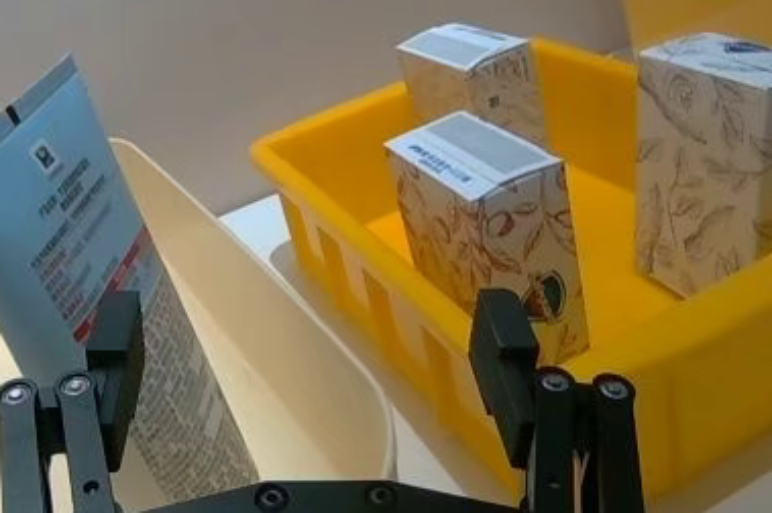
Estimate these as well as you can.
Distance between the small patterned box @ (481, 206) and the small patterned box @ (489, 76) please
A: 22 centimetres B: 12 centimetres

B

